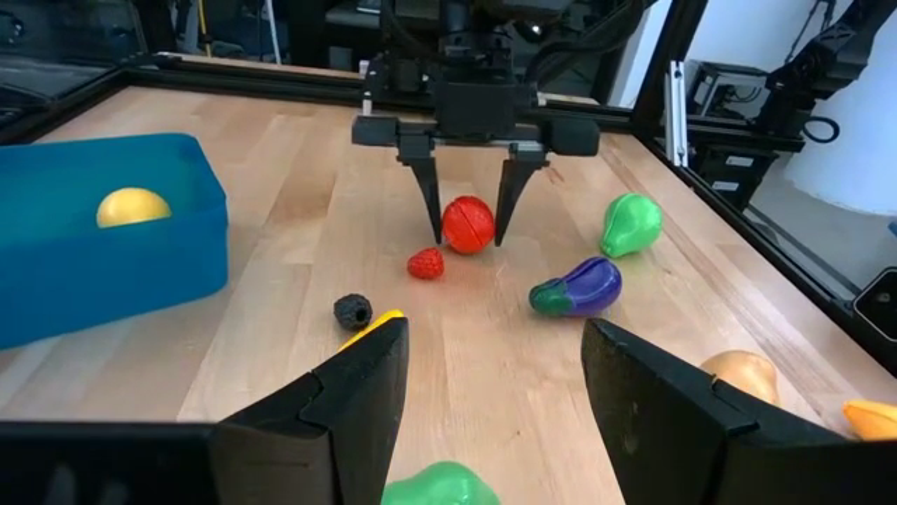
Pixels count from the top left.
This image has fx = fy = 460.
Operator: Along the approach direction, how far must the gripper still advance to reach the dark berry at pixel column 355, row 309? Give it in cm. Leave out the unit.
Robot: 15.4
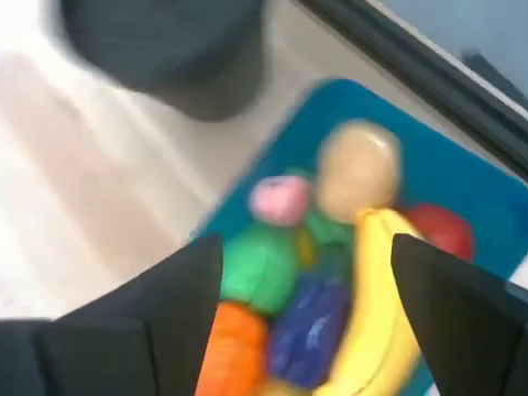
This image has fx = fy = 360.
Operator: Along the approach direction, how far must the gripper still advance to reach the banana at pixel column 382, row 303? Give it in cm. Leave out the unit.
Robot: 4.4
